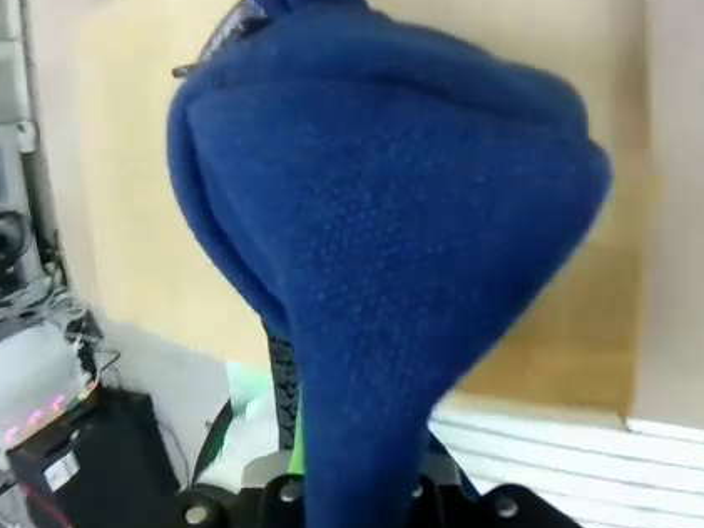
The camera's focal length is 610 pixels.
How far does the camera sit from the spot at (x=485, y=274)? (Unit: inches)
3.1 inches from the camera.
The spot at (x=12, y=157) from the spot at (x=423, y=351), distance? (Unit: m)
Roughly 2.080 metres in a straight line.
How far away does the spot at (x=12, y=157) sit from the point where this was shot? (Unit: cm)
Depth: 177.5 centimetres.
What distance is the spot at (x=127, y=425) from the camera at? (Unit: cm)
Estimated at 197.8 centimetres.
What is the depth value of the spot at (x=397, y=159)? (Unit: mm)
Depth: 78 millimetres.
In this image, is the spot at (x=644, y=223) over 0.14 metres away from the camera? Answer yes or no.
yes
